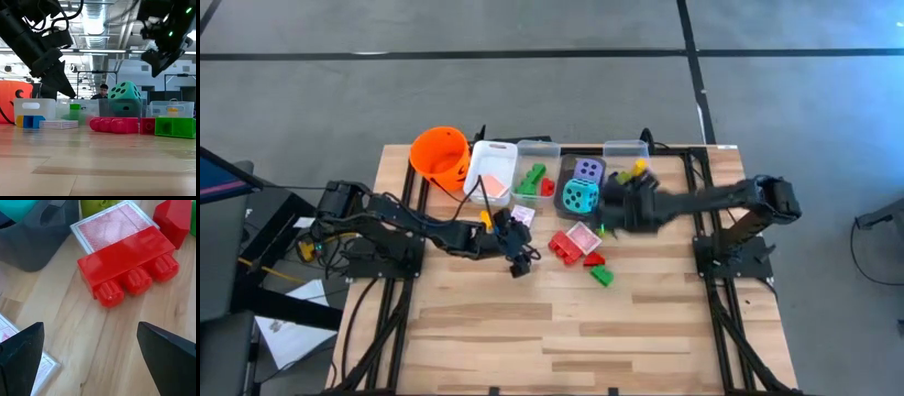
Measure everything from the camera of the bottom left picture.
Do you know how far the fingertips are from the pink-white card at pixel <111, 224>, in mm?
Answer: It's 163 mm.
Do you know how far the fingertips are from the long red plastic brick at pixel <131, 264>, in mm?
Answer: It's 97 mm.
